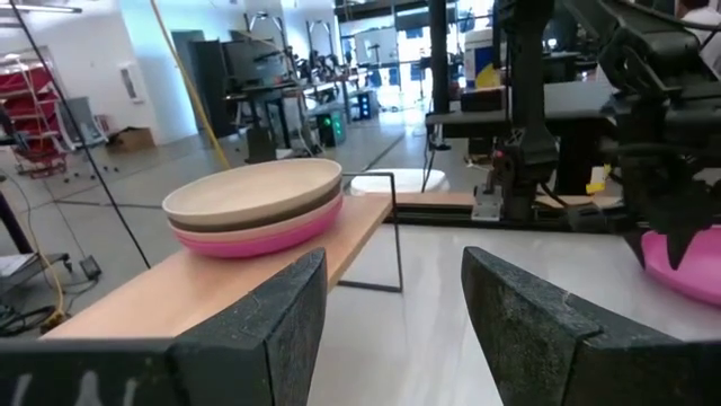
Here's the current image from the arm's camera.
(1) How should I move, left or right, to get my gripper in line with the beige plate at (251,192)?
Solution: Left.
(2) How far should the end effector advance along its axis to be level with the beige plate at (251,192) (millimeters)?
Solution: About 328 millimetres.
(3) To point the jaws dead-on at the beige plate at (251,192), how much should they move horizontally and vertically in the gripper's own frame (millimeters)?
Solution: Left 148 millimetres, then down 80 millimetres.
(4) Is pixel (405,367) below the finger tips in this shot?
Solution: Yes.
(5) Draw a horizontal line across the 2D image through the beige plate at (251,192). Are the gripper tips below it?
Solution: Yes.
